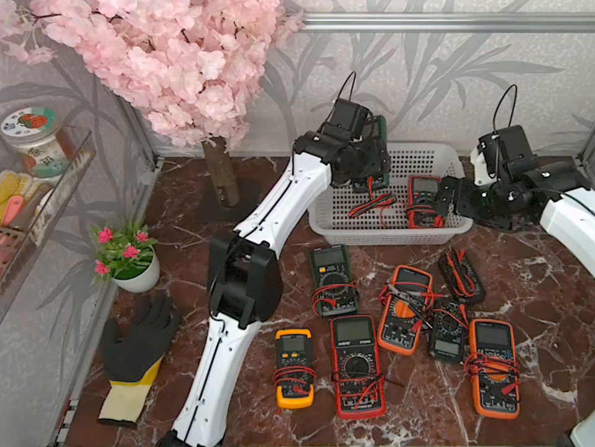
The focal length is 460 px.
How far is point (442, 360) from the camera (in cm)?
87.2
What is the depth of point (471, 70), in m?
1.083
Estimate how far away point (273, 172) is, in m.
1.203
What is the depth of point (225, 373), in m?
0.643
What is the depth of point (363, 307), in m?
0.952
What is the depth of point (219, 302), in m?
0.642
